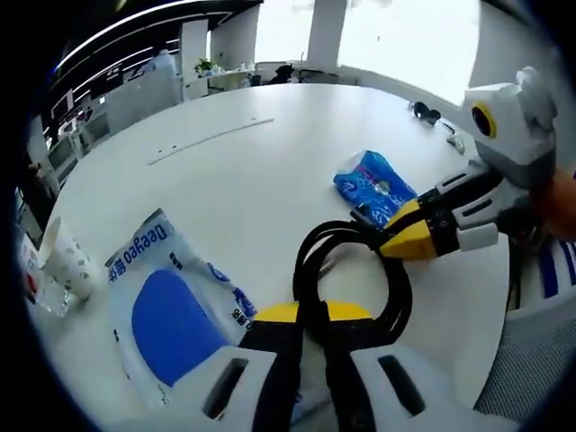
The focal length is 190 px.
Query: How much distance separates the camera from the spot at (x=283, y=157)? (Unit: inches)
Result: 11.1 inches
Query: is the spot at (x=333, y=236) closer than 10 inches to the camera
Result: yes
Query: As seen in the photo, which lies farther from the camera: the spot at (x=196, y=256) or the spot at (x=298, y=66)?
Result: the spot at (x=298, y=66)
